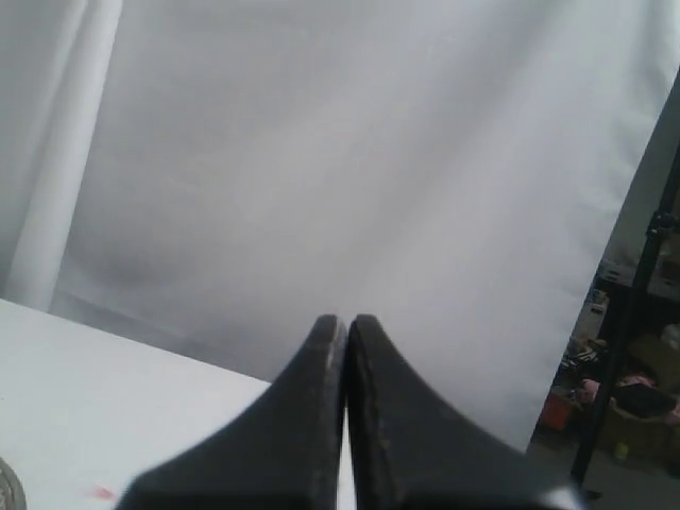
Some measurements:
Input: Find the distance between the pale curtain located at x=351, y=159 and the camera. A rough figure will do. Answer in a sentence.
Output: The pale curtain located at x=351, y=159 is at a depth of 821 millimeters.
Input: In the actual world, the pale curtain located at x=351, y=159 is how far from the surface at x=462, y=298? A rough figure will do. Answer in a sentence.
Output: The surface at x=462, y=298 lies at a distance from the pale curtain located at x=351, y=159 of about 280 millimeters.
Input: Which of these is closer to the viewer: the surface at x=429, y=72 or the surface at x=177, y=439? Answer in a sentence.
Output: Out of the surface at x=429, y=72 and the surface at x=177, y=439, closest to the camera is the surface at x=177, y=439.
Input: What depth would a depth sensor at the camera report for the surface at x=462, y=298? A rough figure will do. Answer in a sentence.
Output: The surface at x=462, y=298 is at a depth of 830 millimeters.
